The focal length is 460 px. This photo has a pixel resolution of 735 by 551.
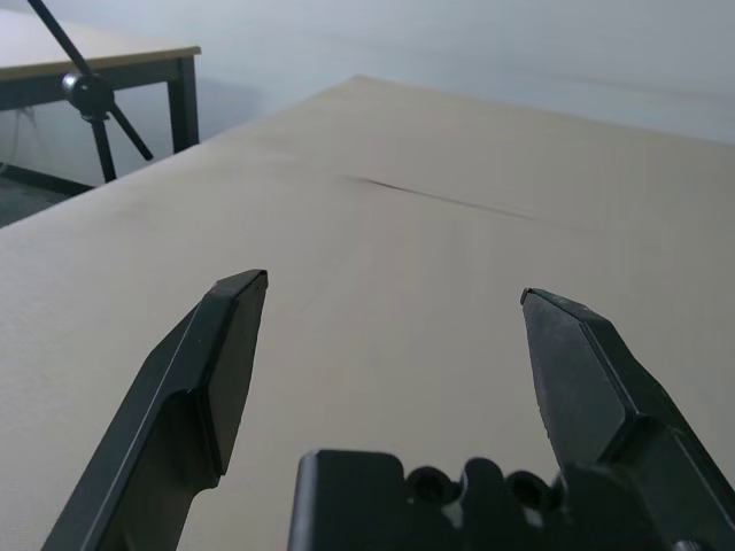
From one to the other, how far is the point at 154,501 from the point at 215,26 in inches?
60.62

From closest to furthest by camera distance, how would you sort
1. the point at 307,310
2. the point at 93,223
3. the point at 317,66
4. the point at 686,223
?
the point at 307,310 → the point at 93,223 → the point at 686,223 → the point at 317,66

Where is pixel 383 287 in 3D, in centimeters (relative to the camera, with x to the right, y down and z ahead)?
(0.9, 0.6, 26.7)

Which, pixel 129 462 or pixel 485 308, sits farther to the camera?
pixel 485 308

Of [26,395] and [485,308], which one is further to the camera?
[485,308]

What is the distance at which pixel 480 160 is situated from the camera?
0.490 meters

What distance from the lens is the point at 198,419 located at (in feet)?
0.259

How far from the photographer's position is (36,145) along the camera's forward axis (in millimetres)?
1857

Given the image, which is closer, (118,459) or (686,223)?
(118,459)

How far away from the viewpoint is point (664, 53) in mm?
933

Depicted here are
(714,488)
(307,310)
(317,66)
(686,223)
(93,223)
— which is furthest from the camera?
(317,66)

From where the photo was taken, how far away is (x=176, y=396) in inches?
2.96

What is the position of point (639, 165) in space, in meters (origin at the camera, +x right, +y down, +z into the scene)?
(0.308, -0.127, 0.509)

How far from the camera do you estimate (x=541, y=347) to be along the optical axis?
0.108 meters

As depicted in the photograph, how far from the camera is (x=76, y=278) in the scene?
258 millimetres

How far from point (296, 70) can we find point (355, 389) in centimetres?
130.7

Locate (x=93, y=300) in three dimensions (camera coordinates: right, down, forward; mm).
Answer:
(-146, 12, 241)

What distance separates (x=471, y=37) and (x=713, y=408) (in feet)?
3.517

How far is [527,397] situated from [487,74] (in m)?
1.067

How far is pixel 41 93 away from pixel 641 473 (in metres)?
0.846

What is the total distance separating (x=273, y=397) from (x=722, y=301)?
27.9 cm

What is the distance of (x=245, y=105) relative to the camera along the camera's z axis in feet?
4.711

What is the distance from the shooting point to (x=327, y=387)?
0.649 ft
